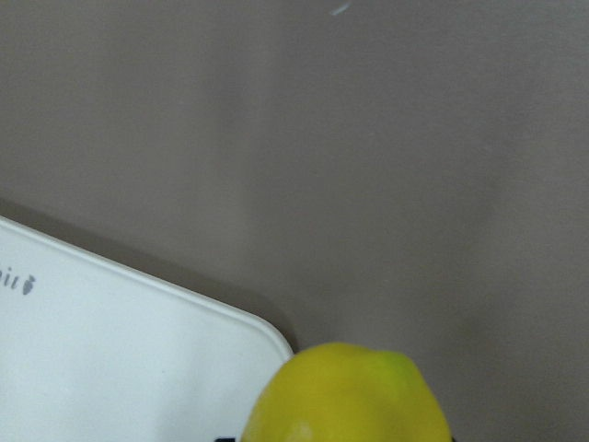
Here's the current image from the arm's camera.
1. How much farther from the viewer is the point at (164, 321) than the point at (418, 429)?
5.0 inches.
2. Find the distance between the point at (128, 325) and the point at (164, 321).
1.1 inches.
3. Quick one: depth of the point at (50, 229)?
11.0 inches.
4. Please estimate how far the point at (50, 229) lies from the point at (14, 84).
3.7 inches.
5. What distance is the point at (131, 124) from the camera at?
9.8 inches.
